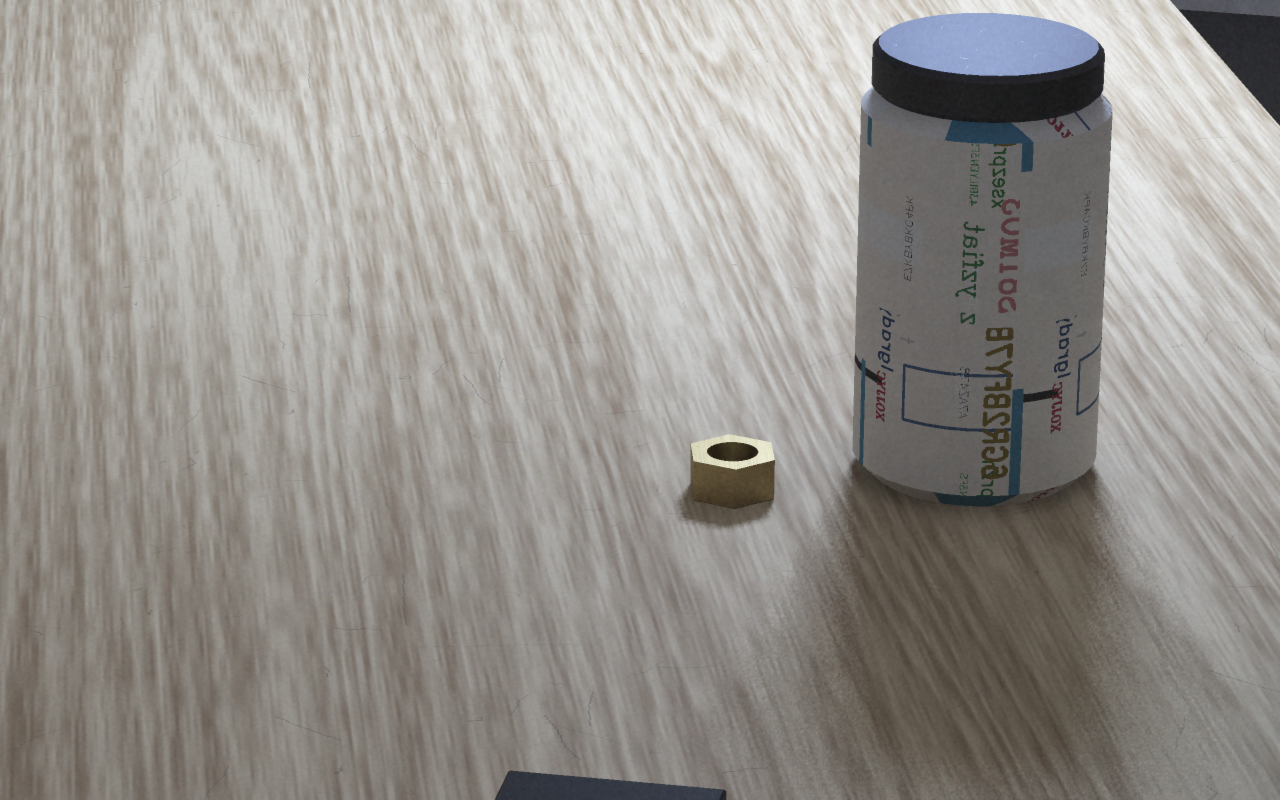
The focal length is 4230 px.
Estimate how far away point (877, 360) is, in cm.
132.7
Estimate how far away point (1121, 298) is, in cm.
151.0
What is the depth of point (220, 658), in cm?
122.4
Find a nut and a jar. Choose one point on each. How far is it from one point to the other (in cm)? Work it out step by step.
Nut: at (732, 471), depth ~ 132.4 cm
Jar: at (981, 258), depth ~ 129.5 cm
Difference across the image ~ 10.0 cm
Depth difference = 132.4 - 129.5 = 2.9 cm
Straight-line distance = sqrt(difference across the image**2 + depth difference**2) = sqrt(10.0**2 + 2.9**2) = 10.4 cm
